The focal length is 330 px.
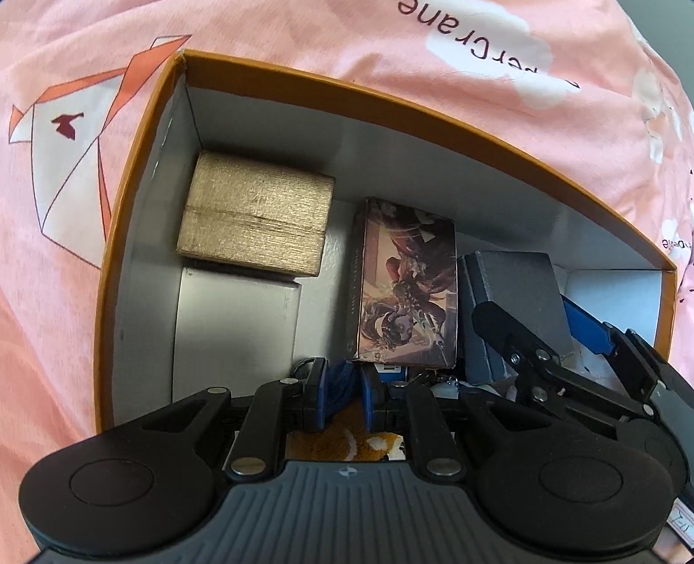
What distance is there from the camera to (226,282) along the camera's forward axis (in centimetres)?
14.5

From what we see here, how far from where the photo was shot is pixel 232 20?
0.138 m

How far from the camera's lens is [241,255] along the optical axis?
0.393 feet

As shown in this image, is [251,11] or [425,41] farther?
[425,41]

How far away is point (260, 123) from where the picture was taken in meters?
0.099

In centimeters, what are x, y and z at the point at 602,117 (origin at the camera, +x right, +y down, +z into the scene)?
(23.9, -15.7, 21.4)

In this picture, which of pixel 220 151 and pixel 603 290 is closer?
pixel 220 151

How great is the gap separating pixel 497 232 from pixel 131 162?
0.192 metres

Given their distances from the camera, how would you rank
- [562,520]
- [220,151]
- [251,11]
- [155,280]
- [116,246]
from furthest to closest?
1. [251,11]
2. [220,151]
3. [155,280]
4. [116,246]
5. [562,520]

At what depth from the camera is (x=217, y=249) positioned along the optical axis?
116mm

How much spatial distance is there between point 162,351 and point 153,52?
0.516 feet

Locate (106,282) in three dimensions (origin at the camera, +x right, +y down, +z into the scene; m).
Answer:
(-0.054, 0.000, 0.061)

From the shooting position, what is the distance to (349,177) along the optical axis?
14.3 cm

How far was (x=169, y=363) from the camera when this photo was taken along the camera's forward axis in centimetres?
13.1

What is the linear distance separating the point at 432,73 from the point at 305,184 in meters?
0.144

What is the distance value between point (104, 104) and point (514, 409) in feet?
0.736

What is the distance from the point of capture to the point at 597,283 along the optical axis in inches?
8.74

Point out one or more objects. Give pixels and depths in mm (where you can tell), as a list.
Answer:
- blue braided cord (342, 400)
- plain white box (237, 322): 147 mm
- illustrated rectangular card box (411, 282): 173 mm
- gold textured box (257, 215): 120 mm
